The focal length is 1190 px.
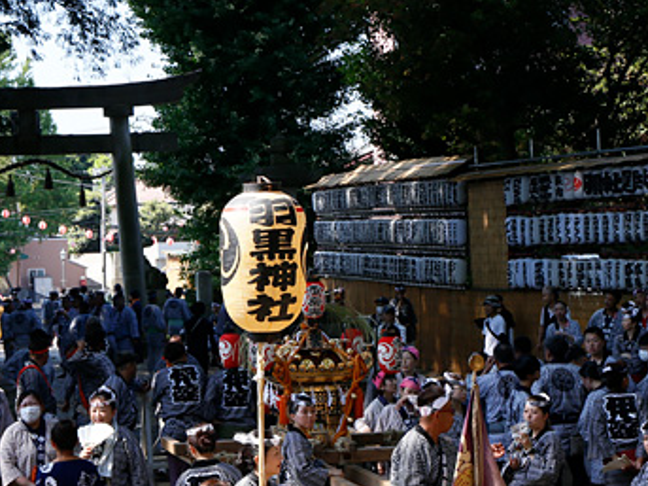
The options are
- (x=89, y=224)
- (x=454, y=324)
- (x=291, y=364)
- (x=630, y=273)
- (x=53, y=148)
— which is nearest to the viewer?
(x=291, y=364)

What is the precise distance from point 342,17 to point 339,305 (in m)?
11.5

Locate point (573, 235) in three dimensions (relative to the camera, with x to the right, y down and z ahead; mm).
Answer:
(3793, -114, 18219)

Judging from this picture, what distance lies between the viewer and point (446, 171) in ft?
69.6

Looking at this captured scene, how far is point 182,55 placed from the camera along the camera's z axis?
30.6m

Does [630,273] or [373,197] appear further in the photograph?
[373,197]

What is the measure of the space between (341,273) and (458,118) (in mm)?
4985

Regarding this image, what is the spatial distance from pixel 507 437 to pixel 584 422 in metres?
0.78

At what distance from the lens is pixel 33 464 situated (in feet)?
31.8

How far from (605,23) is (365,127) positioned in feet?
26.3

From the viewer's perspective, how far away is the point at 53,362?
15824 mm

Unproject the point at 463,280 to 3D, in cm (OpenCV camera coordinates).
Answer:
(247, 67, 2116)

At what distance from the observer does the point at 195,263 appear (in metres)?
35.6

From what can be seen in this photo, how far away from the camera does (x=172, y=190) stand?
3186 centimetres

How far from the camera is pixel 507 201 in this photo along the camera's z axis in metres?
19.6

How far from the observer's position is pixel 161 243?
66.7 m

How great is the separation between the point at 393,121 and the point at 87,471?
21276 mm

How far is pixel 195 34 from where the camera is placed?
29.8 meters

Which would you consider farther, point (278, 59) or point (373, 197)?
point (278, 59)

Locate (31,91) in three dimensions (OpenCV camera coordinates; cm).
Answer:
(-604, -312, 2464)

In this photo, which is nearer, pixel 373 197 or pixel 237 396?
pixel 237 396

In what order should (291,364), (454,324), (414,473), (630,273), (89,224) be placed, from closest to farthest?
(414,473), (291,364), (630,273), (454,324), (89,224)

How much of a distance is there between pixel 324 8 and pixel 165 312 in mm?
7114
